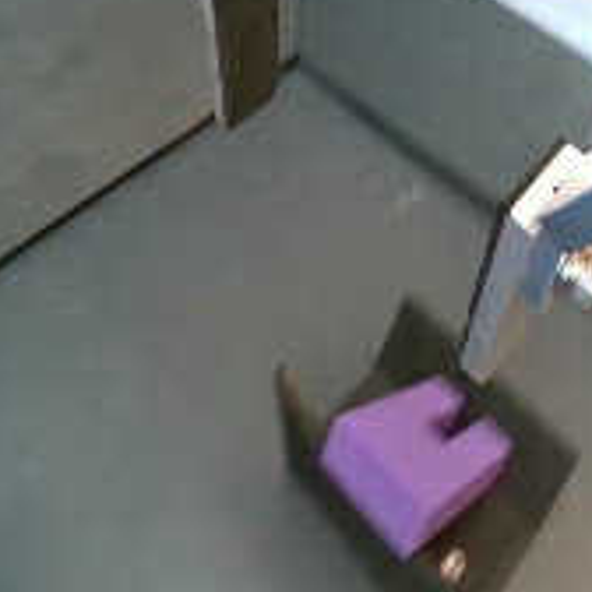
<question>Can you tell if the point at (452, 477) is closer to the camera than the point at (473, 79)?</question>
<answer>yes</answer>
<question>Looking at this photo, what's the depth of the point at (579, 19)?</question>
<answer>approx. 7.1 cm</answer>
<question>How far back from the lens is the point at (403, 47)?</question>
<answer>approx. 47.5 cm</answer>
